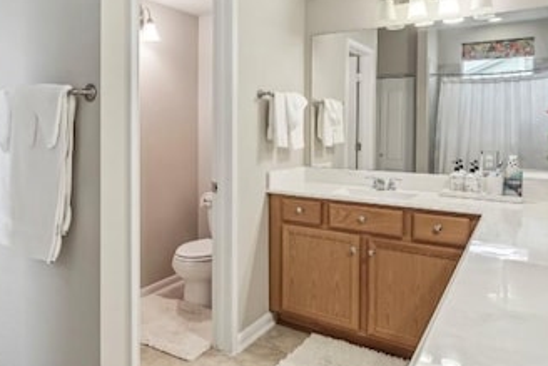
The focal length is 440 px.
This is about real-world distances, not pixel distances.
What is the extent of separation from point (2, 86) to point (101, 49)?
689 millimetres

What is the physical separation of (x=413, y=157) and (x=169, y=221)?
6.46ft

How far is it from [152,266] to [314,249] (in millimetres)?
1456

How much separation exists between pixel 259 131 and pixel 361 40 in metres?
0.96

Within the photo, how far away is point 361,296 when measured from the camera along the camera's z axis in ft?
8.66

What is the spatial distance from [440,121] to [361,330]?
4.27ft

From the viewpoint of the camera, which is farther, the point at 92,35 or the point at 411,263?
the point at 411,263

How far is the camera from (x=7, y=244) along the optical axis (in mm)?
1837

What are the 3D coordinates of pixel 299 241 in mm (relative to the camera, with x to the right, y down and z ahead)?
(137, 340, 2803)

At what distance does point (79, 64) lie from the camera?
64.7 inches

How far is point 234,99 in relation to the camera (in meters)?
2.41

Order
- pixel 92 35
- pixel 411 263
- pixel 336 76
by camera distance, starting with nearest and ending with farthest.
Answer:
1. pixel 92 35
2. pixel 411 263
3. pixel 336 76

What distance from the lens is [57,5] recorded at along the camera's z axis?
5.46 feet

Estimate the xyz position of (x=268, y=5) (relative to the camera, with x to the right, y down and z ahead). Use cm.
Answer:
(-4, -111, 266)

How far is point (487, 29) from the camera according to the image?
2.61 m

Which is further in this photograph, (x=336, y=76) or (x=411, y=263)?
(x=336, y=76)

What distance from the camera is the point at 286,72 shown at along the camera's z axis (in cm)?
291

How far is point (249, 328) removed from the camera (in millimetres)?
2733

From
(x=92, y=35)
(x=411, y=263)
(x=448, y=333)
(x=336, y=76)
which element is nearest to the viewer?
(x=448, y=333)

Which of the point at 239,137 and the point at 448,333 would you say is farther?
the point at 239,137

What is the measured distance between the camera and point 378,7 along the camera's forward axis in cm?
287

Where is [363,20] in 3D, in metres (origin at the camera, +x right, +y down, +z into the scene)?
(0.57, -1.08, 2.92)

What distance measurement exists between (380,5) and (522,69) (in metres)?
0.89
